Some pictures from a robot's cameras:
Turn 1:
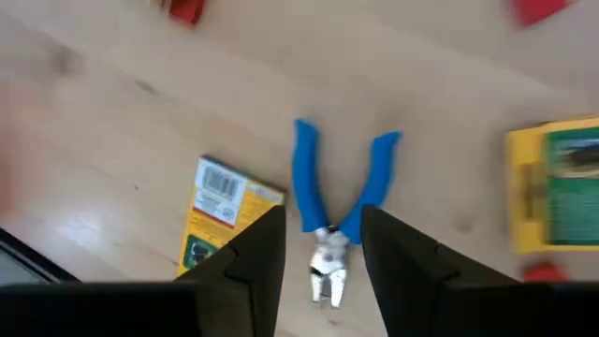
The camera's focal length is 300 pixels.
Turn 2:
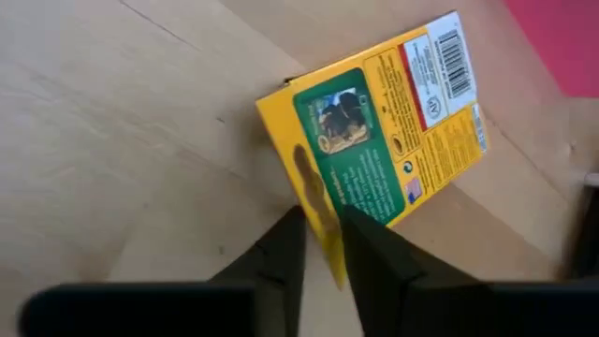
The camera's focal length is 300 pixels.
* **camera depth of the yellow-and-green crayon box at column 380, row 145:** 11cm
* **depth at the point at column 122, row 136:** 9cm
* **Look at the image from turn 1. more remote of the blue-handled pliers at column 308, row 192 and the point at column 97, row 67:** the point at column 97, row 67
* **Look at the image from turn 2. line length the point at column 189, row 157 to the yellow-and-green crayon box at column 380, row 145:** 7cm
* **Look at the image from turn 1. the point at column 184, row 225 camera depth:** 26cm
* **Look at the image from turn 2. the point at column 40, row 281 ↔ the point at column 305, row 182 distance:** 8cm
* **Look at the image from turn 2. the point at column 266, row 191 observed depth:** 11cm
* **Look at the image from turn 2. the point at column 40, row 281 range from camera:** 8cm
